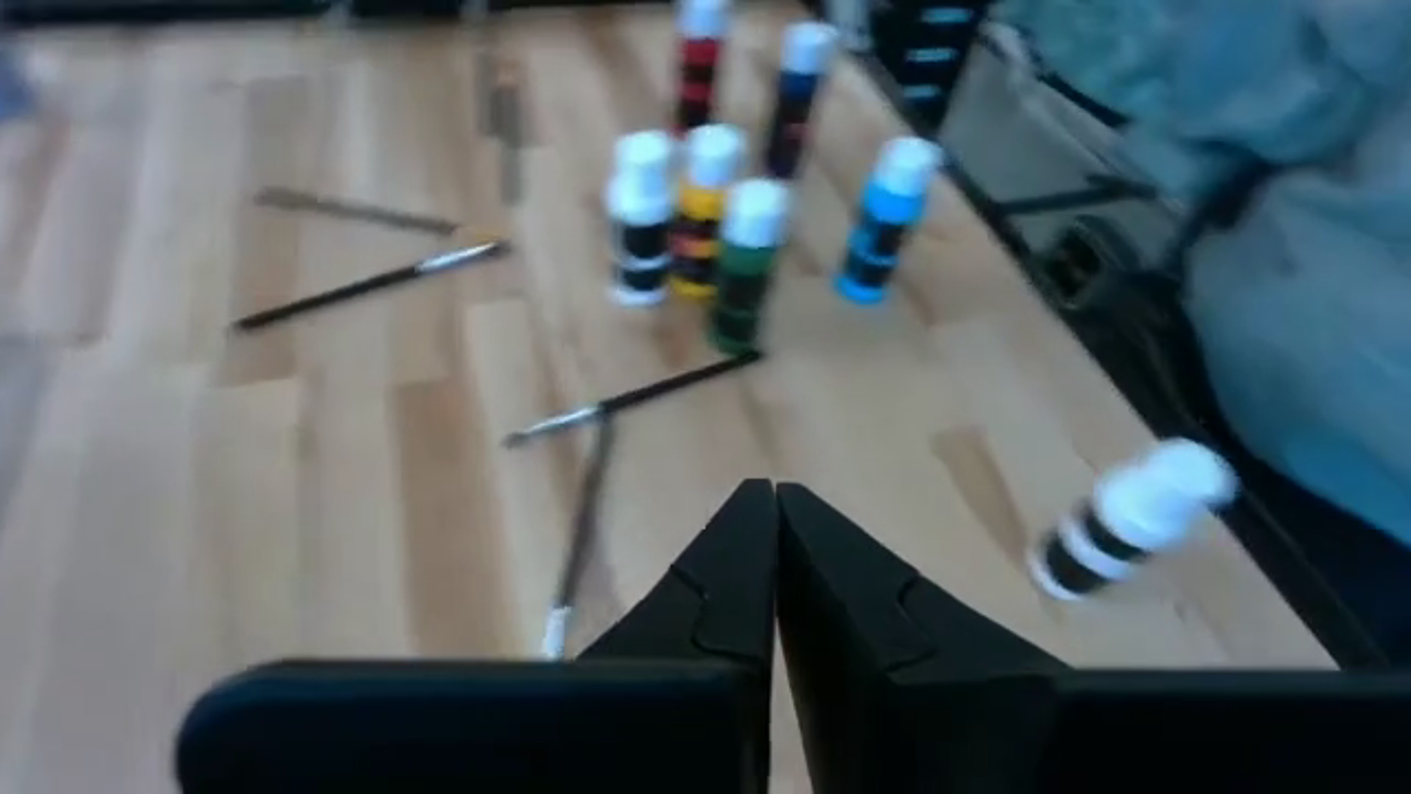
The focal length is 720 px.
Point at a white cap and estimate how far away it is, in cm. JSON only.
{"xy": [757, 208], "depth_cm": 33.6}
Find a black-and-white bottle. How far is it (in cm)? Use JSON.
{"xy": [1143, 508], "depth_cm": 28.2}
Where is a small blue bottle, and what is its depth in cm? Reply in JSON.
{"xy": [909, 162], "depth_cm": 37.4}
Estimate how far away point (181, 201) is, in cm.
43.4
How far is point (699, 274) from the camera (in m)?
0.415
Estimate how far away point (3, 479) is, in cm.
31.6
